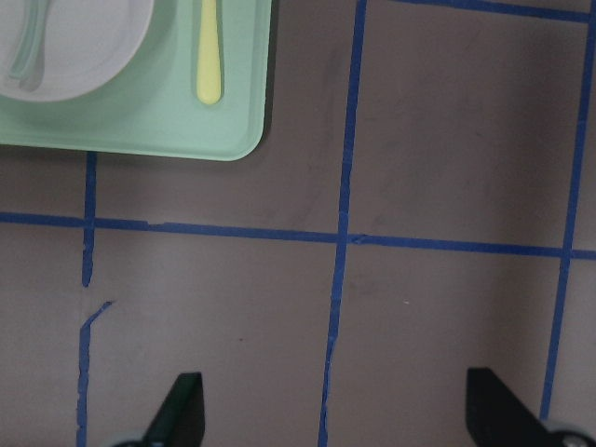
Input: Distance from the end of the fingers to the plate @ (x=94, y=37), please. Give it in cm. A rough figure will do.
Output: Approx. 38 cm
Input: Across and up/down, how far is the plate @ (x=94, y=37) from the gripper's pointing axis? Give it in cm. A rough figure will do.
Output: Left: 20 cm / up: 20 cm
